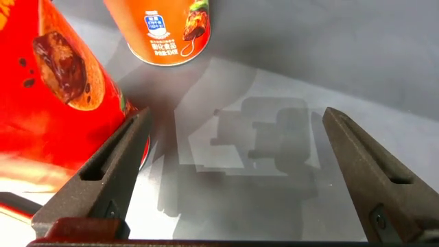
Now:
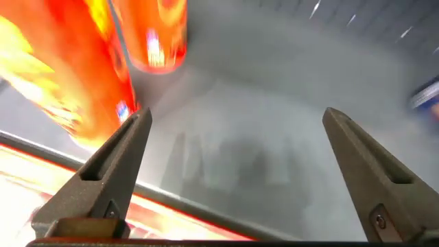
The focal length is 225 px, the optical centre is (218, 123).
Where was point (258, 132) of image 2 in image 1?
[269, 145]
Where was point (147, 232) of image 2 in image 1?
out of view
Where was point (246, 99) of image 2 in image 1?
[251, 90]
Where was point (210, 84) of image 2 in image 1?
[195, 68]
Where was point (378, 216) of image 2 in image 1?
on the gripper
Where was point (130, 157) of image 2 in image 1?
on the gripper
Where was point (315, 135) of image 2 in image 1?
hidden
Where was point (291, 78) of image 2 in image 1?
[325, 48]
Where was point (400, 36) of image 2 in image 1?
out of view
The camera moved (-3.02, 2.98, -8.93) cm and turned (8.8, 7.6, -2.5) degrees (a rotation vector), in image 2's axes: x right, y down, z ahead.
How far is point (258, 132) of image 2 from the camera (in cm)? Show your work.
Match in image 1: (269, 145)
Lens distortion: small
With the camera's turn undone = (269, 145) rotated by (-8.8, -7.6, 2.5) degrees = (238, 181)
Shift in y = 181 - 132 = 49 px
Pixels from centre = 181 - 123 = 58 px
Depth = (focal length * move down - pixels from centre * move ahead) / shift = (225 * 2.98 - 58 * (-8.93)) / 49 = (670.5 - (-517.94)) / 49 = 1188.44 / 49 = 24.3 cm
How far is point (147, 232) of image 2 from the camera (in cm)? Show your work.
Match in image 1: out of view, so can't triangulate
Depth ≈ 19.8 cm
